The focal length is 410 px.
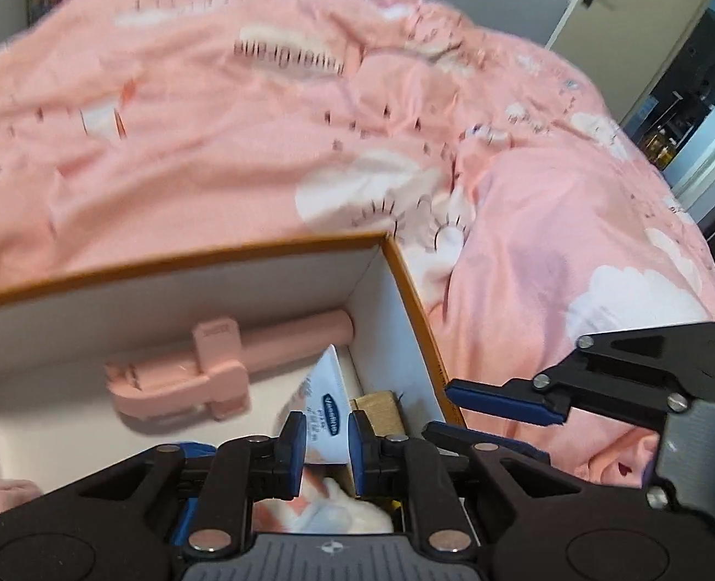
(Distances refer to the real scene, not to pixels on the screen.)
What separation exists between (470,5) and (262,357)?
2.00m

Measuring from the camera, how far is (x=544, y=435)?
26.3 cm

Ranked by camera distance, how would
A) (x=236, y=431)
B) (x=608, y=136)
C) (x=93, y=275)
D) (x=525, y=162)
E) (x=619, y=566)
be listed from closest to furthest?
(x=619, y=566), (x=93, y=275), (x=236, y=431), (x=525, y=162), (x=608, y=136)

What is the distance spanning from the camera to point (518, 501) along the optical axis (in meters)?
0.06

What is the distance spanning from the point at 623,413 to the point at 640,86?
100.19 inches

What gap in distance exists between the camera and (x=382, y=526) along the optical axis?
0.643ft

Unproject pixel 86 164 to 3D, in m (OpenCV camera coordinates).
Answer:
(-0.250, -0.125, 0.309)

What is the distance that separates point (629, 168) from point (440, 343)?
30.77 inches

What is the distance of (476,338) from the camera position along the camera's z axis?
333 millimetres

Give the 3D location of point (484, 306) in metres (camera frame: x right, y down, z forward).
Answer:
(0.112, 0.013, 0.348)

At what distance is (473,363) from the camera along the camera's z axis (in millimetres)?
322

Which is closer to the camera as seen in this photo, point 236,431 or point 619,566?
point 619,566

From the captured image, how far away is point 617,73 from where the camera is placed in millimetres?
1666

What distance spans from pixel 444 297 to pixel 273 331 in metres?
0.17

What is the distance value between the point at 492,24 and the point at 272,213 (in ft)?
6.36

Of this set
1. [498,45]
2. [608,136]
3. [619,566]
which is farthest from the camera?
[498,45]

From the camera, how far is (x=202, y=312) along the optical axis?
24.0 centimetres

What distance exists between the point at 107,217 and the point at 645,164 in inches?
45.73

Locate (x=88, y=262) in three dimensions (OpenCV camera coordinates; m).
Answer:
(-0.197, -0.025, 0.254)

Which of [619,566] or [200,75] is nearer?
[619,566]

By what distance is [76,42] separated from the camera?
1.423 ft

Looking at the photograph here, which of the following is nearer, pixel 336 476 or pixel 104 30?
pixel 336 476

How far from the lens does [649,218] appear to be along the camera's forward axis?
1.916 feet
